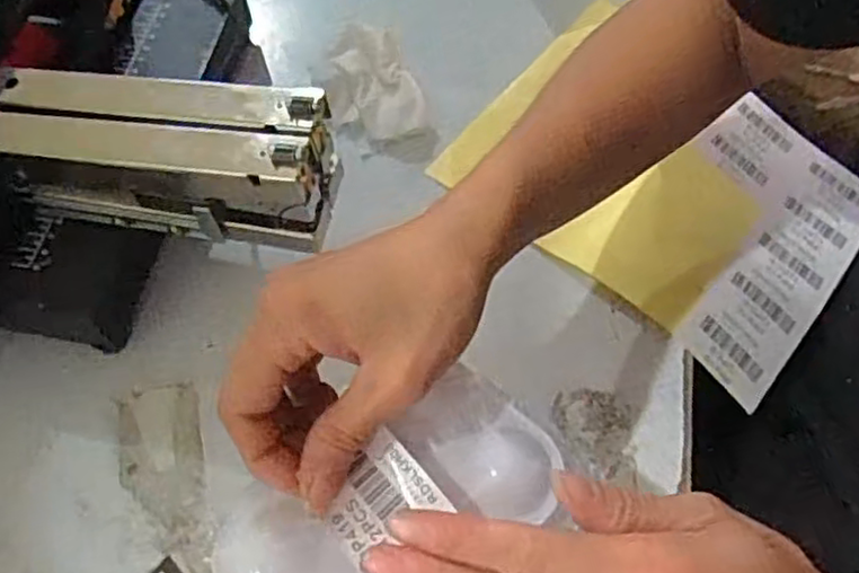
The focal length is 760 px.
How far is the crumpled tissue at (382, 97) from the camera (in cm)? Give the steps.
Opposite edges: (353, 24), (391, 151)
Physical span: about 9.0 cm
Apparent span = sqrt((391 - 353)^2 + (151 - 24)^2) = 133 px
Distance = focal length * physical span / apparent span = 760 * 9.0 / 133 = 51.4 cm
